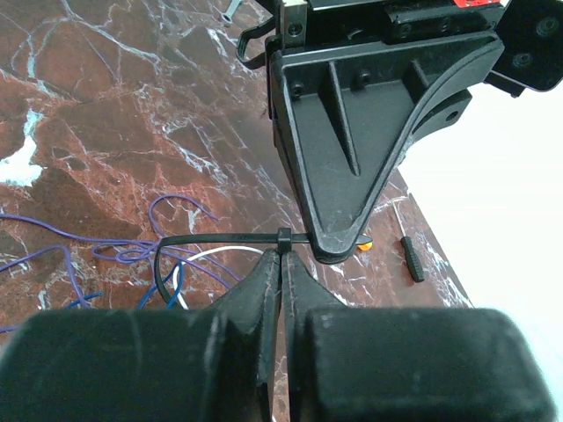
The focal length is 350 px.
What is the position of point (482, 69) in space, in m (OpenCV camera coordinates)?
(0.090, -0.065, 0.155)

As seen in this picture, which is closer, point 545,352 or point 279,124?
point 279,124

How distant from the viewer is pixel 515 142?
0.595 meters

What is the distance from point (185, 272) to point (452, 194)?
1.902ft

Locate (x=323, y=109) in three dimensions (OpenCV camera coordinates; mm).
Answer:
(17, -45, 149)

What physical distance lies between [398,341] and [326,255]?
0.091 m

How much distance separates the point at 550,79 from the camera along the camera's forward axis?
0.176m

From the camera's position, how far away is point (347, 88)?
153 millimetres

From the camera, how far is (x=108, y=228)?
0.230 metres

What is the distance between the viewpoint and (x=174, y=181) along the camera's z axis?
0.290 metres

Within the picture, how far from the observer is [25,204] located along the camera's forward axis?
203 millimetres

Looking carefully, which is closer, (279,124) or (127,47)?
(279,124)

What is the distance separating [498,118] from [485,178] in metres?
0.110

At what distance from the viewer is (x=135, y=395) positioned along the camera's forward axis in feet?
0.108

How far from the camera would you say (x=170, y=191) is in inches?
11.06

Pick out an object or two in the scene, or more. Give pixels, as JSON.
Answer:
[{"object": "black zip tie", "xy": [220, 239]}]

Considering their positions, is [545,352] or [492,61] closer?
[492,61]

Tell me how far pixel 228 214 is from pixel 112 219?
0.336 ft
